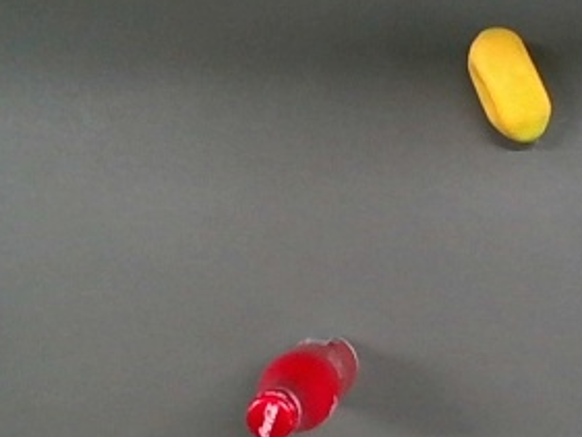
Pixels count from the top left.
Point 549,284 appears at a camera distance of 607mm.
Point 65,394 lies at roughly 685mm from the camera.
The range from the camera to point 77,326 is 684mm.
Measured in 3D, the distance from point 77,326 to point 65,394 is 57mm.
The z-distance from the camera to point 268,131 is 654mm.
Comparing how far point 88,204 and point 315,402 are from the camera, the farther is point 88,204.
